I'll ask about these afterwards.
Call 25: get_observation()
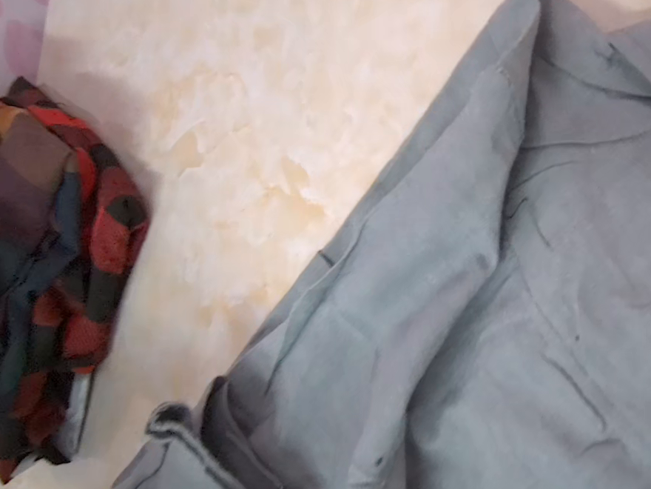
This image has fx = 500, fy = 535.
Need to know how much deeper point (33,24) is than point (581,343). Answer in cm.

46.9cm

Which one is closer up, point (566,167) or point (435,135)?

point (566,167)

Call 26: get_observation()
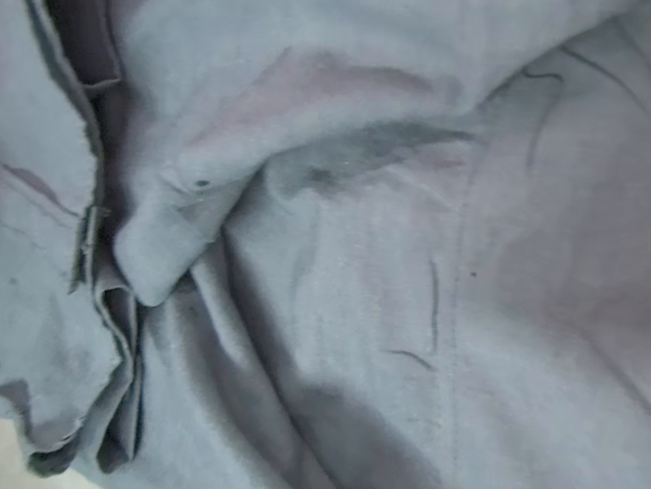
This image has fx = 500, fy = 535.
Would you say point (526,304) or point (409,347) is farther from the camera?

point (409,347)

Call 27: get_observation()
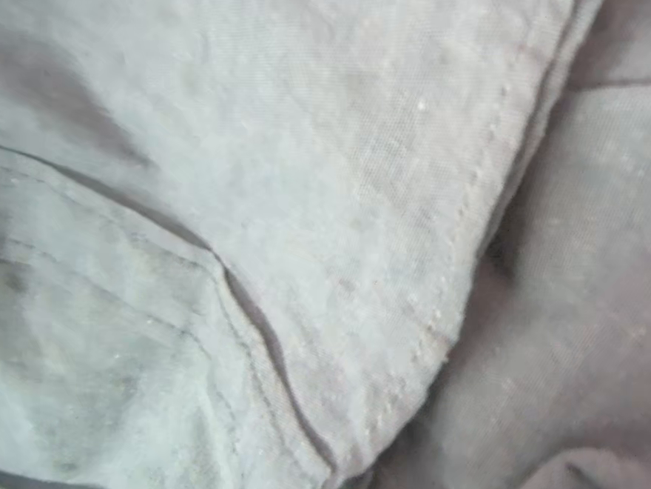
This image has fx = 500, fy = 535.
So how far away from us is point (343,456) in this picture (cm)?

10.3cm

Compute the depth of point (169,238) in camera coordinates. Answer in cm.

13.6cm

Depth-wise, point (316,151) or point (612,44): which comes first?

point (612,44)

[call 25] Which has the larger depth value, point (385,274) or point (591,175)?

point (385,274)

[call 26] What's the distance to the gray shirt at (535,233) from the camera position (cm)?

13.5cm

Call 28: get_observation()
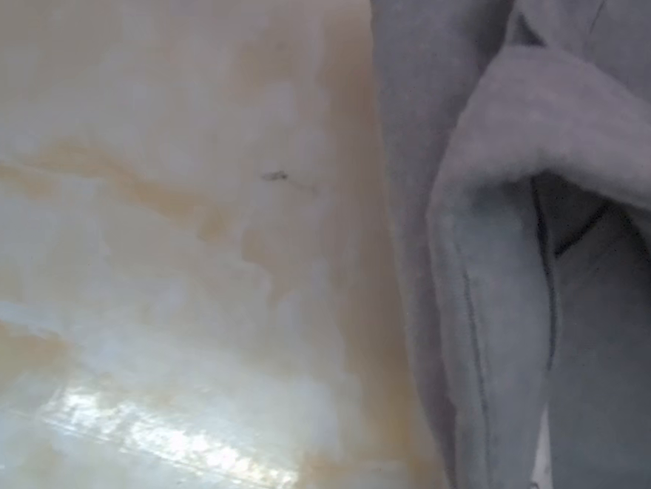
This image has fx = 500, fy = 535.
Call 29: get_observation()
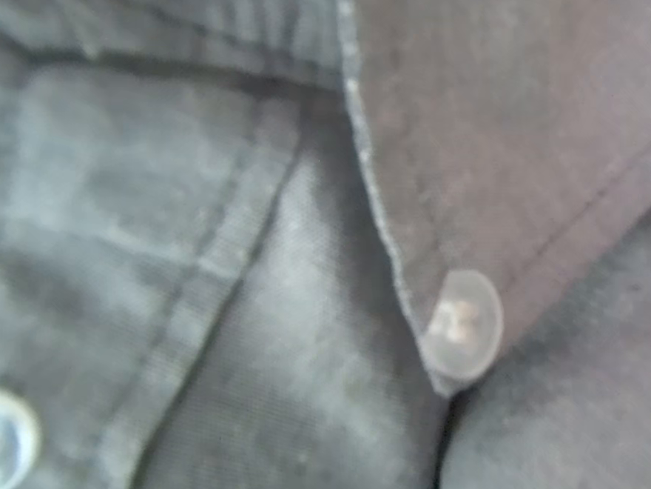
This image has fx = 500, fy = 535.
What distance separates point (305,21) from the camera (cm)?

5.9cm

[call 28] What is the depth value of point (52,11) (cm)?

16.0cm

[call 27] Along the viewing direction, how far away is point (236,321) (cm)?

12.4cm

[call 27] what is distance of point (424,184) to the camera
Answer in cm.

8.3cm

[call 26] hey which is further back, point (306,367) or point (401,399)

point (306,367)

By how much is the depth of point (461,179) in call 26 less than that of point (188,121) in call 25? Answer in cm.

25.7cm

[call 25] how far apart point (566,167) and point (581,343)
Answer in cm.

7.1cm

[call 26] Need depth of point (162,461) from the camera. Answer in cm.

25.4cm

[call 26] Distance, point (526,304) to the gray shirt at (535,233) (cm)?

2.1cm

